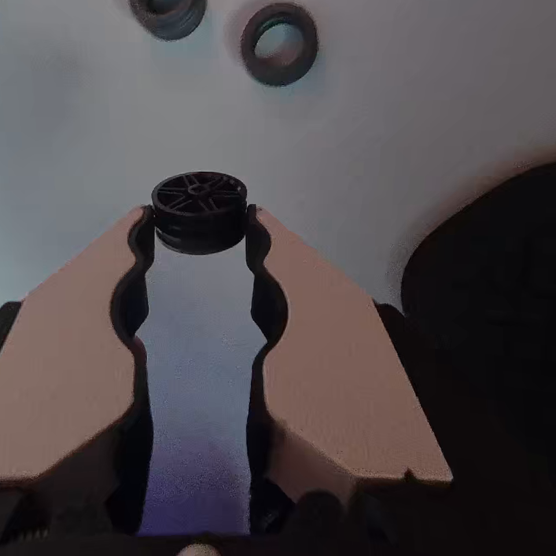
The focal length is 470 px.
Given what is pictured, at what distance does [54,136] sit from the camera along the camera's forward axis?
0.288 meters

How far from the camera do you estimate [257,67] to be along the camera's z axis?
258 mm

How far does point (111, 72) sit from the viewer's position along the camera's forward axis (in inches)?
11.10

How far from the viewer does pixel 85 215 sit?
288mm

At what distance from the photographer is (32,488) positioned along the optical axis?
59mm

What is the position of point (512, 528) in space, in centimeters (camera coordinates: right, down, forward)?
(2.8, 3.1, 6.6)

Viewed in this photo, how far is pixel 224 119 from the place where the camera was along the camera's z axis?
0.275 metres

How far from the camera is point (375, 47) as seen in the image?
26.4 centimetres

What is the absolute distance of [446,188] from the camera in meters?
0.264

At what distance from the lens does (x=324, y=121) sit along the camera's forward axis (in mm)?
269
